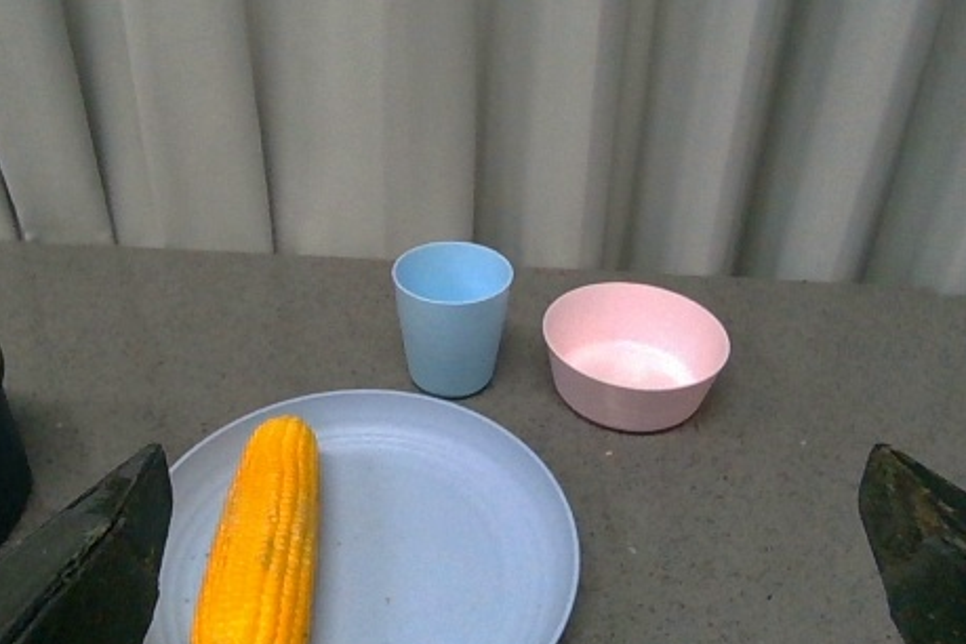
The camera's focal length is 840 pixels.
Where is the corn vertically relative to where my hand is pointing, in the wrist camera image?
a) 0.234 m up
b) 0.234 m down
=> b)
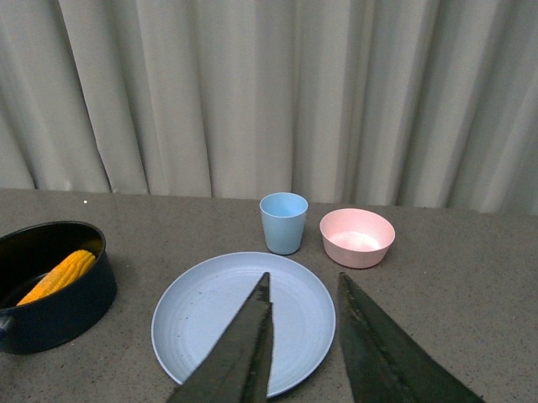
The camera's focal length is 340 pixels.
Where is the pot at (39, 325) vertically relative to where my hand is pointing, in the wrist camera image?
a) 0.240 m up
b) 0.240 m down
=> b)
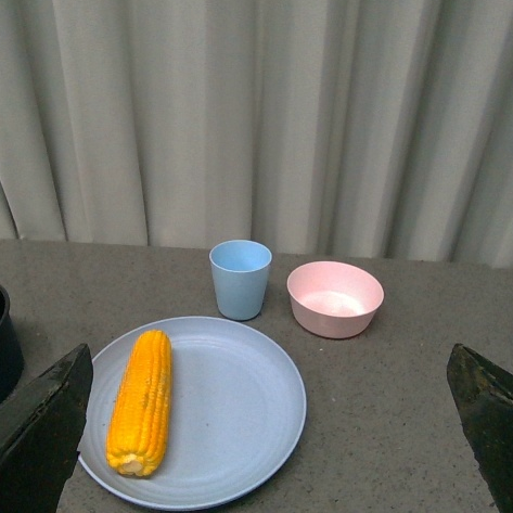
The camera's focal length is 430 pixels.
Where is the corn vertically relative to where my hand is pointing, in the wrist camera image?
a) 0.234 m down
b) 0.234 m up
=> a)
